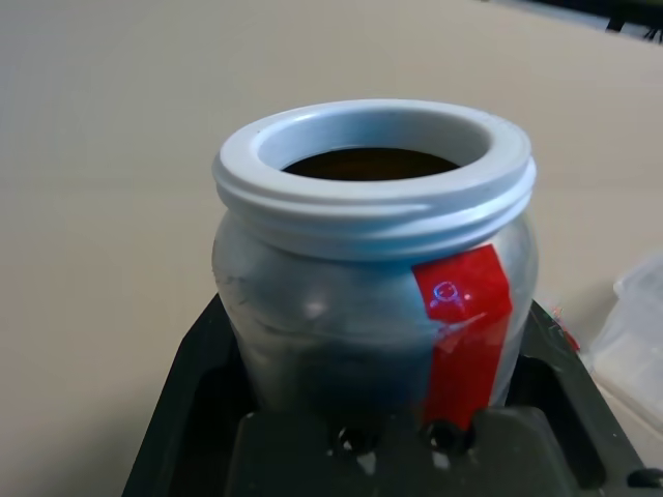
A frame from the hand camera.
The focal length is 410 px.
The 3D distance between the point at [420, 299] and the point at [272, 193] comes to 2.8 centimeters.
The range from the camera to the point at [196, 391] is 7.6 centimeters.
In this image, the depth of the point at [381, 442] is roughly 5.8 centimeters.
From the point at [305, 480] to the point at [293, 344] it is 2.1 centimeters.
